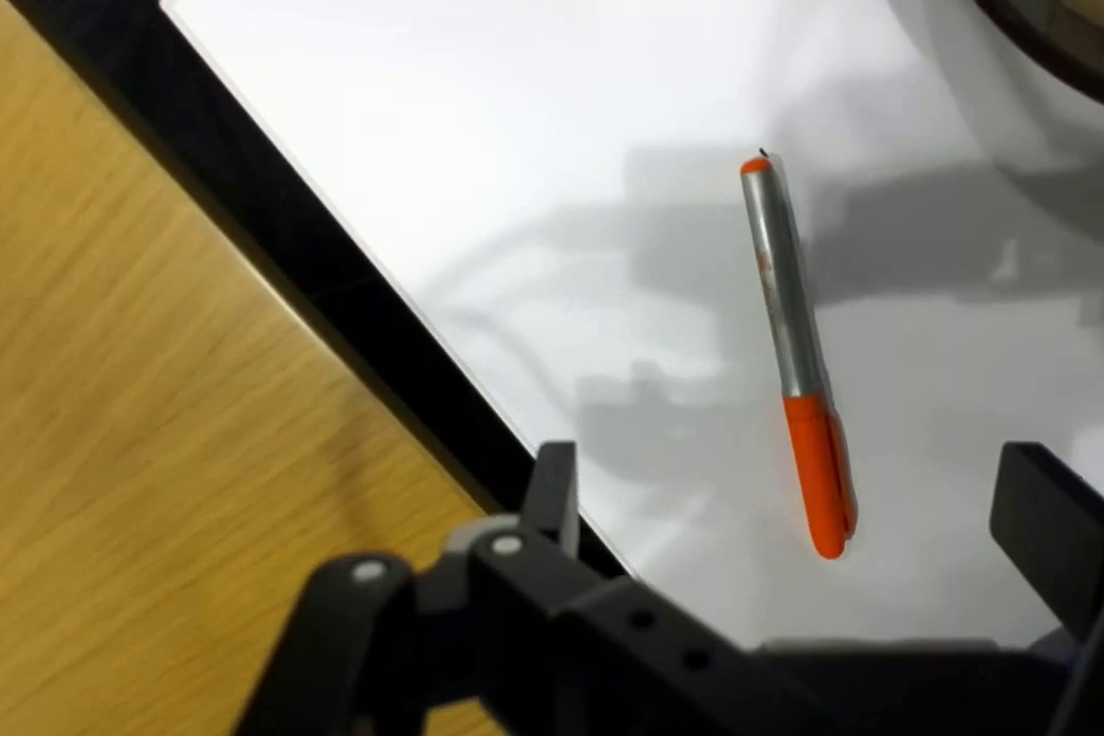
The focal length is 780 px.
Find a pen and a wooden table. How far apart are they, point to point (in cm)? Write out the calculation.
Pen: pixel (783, 286), depth ≈ 24.4 cm
Wooden table: pixel (166, 422), depth ≈ 27.5 cm
Gap in the image plane ≈ 21.7 cm
Depth gap = 27.5 - 24.4 = 3.1 cm
Straight-line distance = √(gap in the image plane² + depth gap²) = √(21.7² + 3.1²) = 21.9 cm
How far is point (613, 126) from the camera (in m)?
0.235
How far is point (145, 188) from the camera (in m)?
0.245
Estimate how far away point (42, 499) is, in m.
0.293
